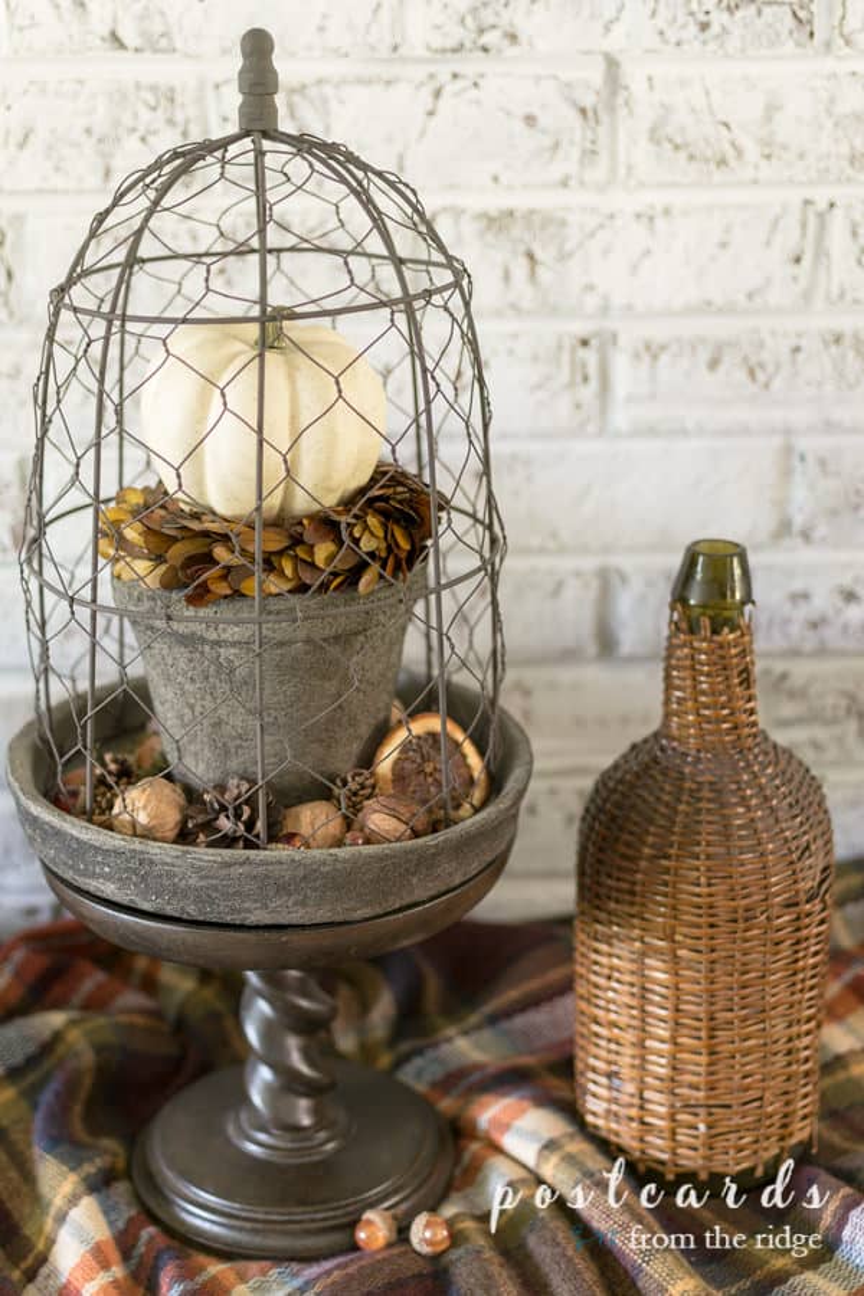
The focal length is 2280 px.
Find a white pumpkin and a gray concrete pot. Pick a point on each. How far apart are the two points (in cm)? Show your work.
White pumpkin: pixel (294, 418), depth ≈ 102.4 cm
Gray concrete pot: pixel (295, 680), depth ≈ 104.9 cm
Offset in the image plane ≈ 11.8 cm
Depth offset = 104.9 − 102.4 = 2.5 cm
Total distance = √(offset in the image plane² + depth offset²) = √(11.8² + 2.5²) = 12.1 cm
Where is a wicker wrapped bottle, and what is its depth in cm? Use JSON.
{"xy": [704, 912], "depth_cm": 111.1}
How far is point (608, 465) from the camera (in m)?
1.28
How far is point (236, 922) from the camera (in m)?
1.02
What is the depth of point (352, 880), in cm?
101.6
